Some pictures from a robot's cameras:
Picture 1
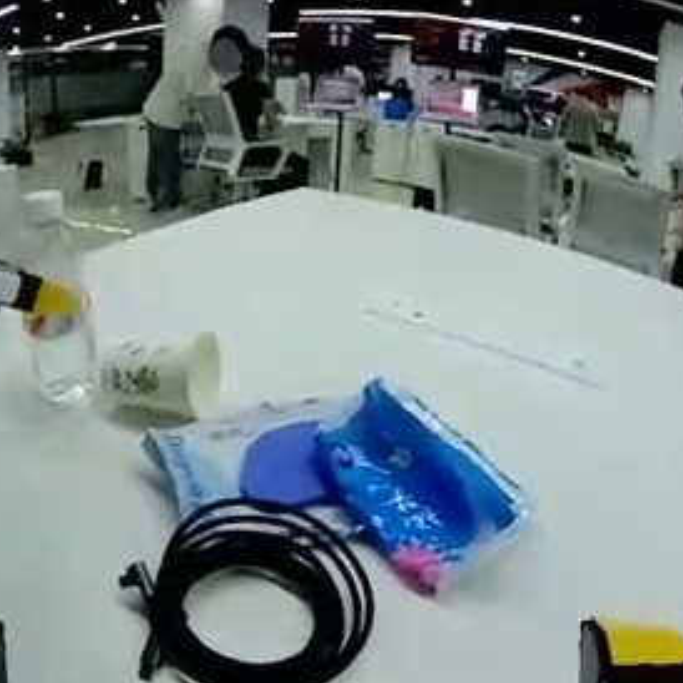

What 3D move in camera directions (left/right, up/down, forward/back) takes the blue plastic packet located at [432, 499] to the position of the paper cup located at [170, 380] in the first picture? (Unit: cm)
left: 17.7, up: 7.7 and forward: 6.6

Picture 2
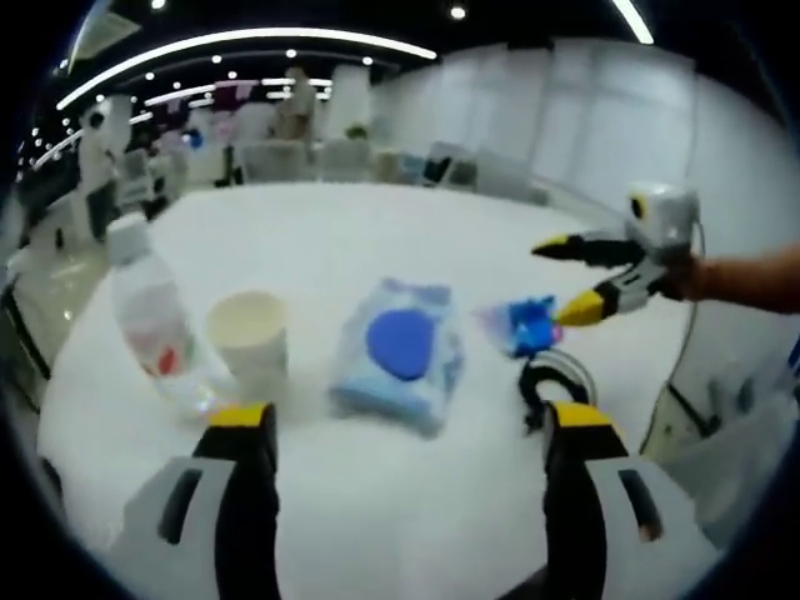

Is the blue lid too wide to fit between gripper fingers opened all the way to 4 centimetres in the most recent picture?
Yes.

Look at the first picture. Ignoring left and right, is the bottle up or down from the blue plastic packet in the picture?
up

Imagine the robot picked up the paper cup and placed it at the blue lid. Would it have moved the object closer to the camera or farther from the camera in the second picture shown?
farther

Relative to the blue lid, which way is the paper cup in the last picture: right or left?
left

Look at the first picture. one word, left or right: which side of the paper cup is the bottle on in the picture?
left

